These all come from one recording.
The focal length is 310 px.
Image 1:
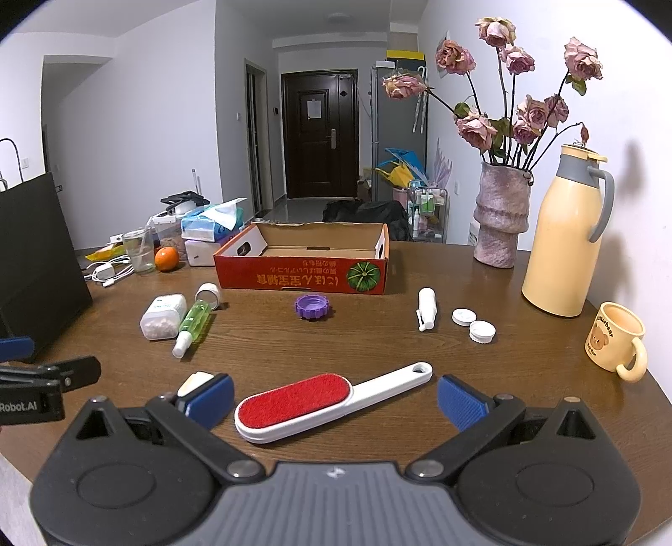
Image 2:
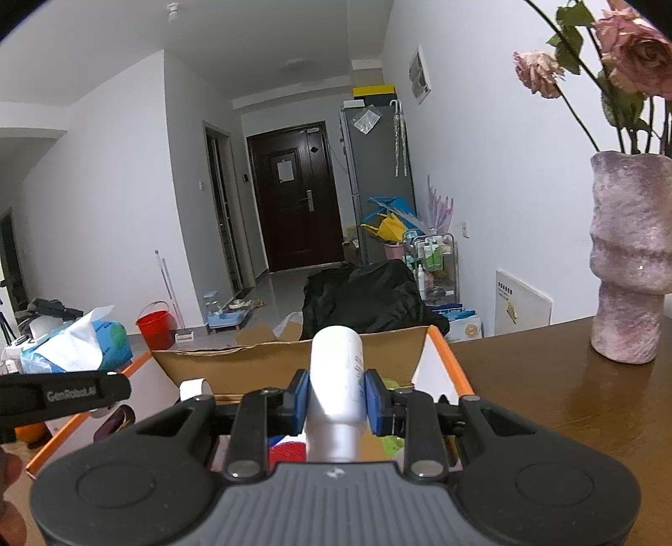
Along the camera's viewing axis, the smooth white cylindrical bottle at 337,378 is 13cm out.
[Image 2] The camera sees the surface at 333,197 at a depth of 442cm.
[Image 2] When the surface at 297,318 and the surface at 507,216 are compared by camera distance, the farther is the surface at 297,318.
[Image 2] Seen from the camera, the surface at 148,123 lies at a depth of 204cm.
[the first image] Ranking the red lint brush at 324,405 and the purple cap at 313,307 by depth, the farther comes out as the purple cap.
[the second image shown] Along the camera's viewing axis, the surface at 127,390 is 15cm out.
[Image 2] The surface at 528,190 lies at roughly 87cm from the camera.
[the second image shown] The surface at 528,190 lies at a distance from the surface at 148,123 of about 285cm.
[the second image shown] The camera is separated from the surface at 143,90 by 192cm.
